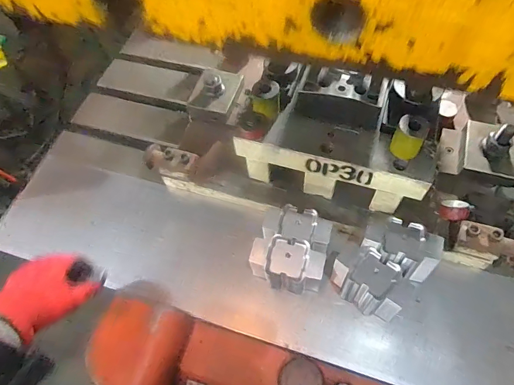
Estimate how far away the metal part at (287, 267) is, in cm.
56.0
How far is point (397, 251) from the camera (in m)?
0.514
